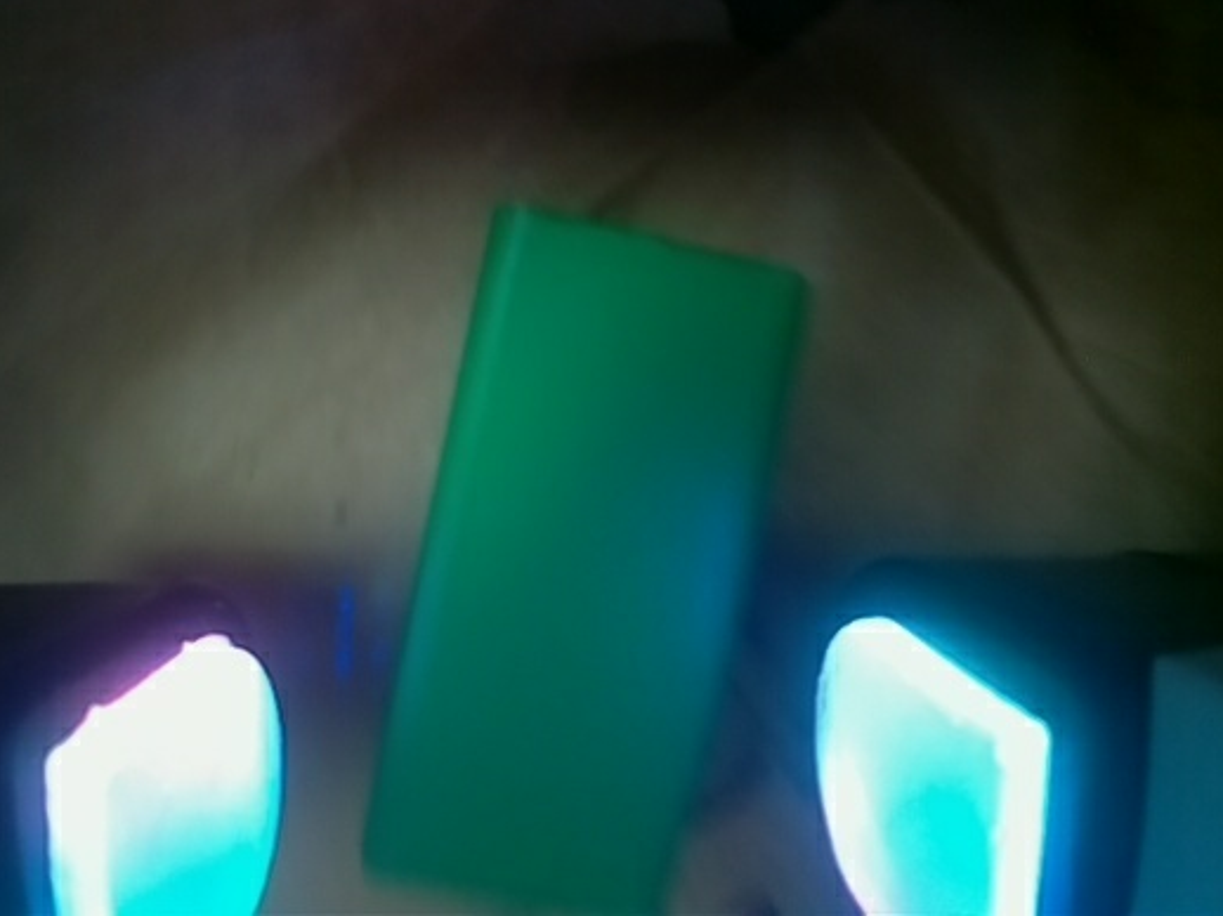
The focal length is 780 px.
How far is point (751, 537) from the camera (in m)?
0.08
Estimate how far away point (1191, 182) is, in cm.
9.0
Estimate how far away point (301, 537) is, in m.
0.09
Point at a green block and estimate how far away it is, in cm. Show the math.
Pixel: (629, 360)
Edges: (426, 536), (740, 604)
Size in pixels = sqrt((740 - 426)^2 + (604 - 536)^2) = 321 px
Physical size: about 3.2 cm
Distance = focal length * physical size / size in pixels = 780 * 3.2 / 321 = 7.8 cm
